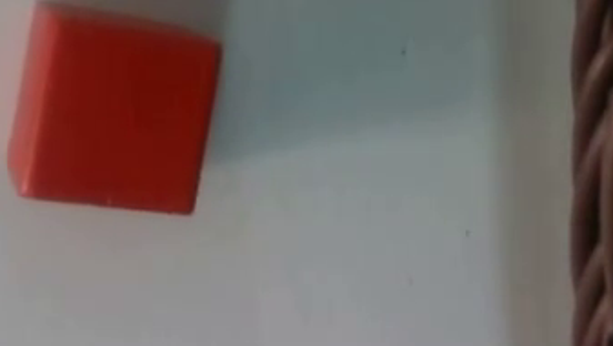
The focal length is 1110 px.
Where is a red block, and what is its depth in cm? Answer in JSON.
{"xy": [113, 108], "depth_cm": 18.4}
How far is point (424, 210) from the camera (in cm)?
23.1
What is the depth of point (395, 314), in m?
0.230
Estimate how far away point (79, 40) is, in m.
0.181
